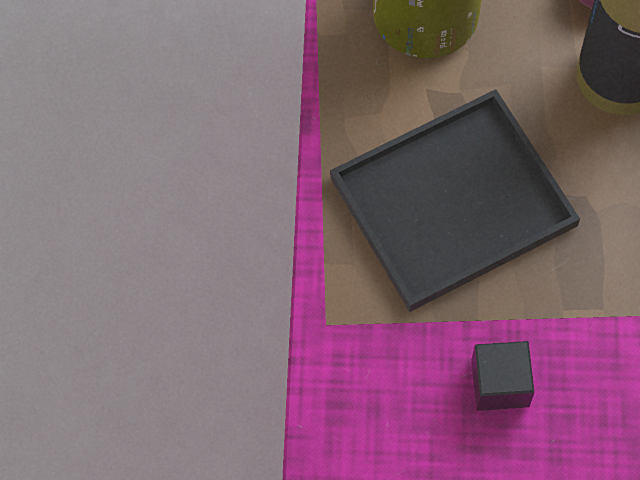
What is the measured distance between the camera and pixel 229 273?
1.737 m

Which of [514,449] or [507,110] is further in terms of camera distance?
[507,110]

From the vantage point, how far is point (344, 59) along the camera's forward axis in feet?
3.403

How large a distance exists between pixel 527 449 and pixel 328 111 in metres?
0.240

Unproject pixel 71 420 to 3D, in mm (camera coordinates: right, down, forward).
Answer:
(-248, 180, 1678)

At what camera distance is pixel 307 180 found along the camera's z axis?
1.006 m

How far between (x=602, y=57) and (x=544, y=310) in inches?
5.91

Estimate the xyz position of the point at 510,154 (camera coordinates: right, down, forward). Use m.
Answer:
(0.114, -0.051, 1.007)

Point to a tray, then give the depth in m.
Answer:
(453, 199), 0.997 m

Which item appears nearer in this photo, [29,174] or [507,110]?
[507,110]

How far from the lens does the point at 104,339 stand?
171.1 cm

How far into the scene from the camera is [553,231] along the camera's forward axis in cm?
97.9

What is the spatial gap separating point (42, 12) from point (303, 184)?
0.930 meters

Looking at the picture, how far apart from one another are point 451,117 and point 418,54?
4.7 cm

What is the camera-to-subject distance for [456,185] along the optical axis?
100.0 centimetres

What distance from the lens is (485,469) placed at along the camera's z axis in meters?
0.937

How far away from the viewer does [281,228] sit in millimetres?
1755

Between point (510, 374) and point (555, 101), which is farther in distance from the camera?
point (555, 101)
